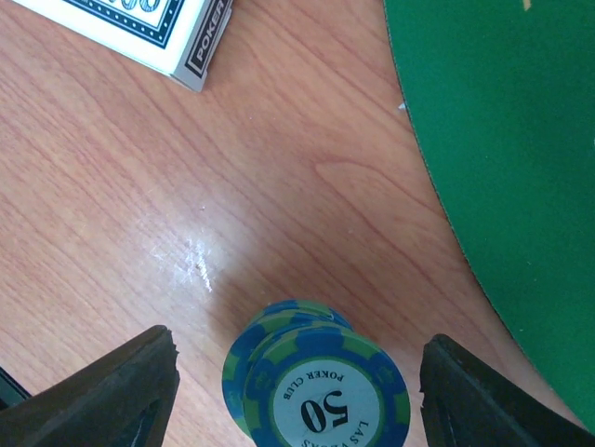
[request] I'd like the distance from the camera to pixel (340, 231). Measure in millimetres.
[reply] 109 millimetres
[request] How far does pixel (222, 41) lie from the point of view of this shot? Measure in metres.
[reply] 0.107 metres
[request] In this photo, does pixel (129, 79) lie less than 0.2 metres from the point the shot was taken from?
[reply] Yes
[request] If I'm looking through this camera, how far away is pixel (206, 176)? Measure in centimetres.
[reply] 11.2 centimetres
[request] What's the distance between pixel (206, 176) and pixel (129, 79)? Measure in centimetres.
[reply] 3.8 centimetres
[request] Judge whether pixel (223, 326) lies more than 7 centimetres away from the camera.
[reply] Yes
